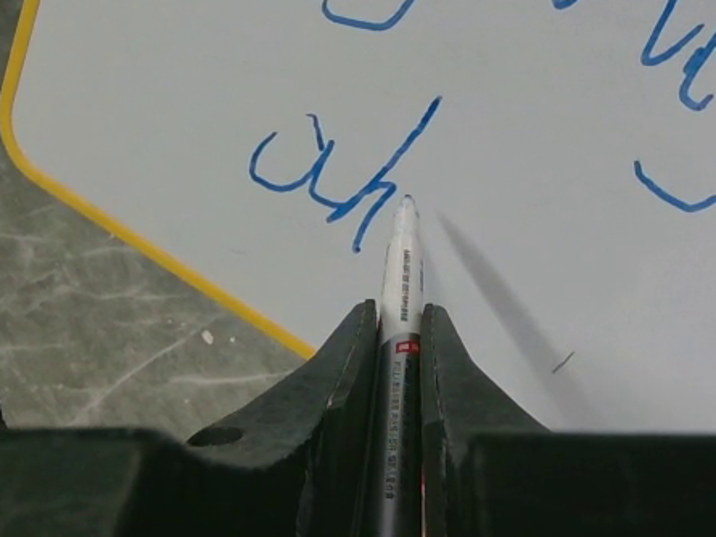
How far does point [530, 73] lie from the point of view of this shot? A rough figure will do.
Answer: I'd estimate 19 cm.
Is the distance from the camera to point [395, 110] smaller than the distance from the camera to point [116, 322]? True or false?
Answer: True
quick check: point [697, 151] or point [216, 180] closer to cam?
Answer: Point [697, 151] sits closer.
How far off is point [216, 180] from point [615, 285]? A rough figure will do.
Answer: Best guess: 15 cm.
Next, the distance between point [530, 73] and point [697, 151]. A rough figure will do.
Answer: It's about 6 cm.
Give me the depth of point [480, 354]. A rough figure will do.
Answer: Maybe 22 cm.
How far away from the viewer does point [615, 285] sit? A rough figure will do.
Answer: 20 cm, roughly.
